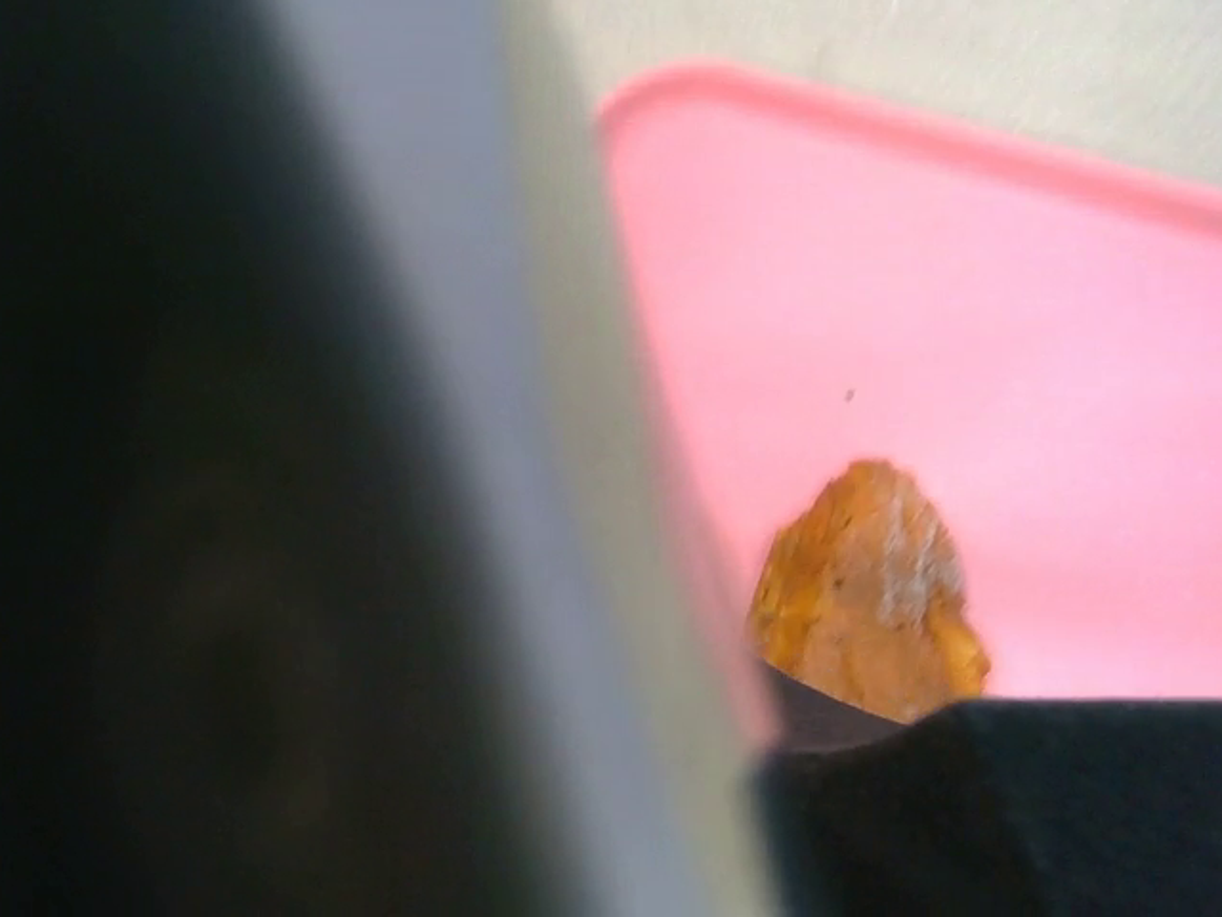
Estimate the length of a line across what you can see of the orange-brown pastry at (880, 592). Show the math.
Actual size: about 5.6 cm
Endpoints: (750, 632), (960, 568)
Size in the image = sqrt((960 - 750)^2 + (632 - 568)^2) = 220 px
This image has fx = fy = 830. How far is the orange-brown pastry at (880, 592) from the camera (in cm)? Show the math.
Depth = focal length * actual size / size in the image = 830 * 5.6 / 220 = 21.1 cm
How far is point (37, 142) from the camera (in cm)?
28.0
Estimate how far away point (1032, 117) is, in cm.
21.6
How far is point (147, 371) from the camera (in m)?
0.261
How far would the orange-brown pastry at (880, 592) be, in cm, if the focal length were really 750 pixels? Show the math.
Depth = focal length * actual size / size in the image = 750 * 5.6 / 220 = 19.1 cm
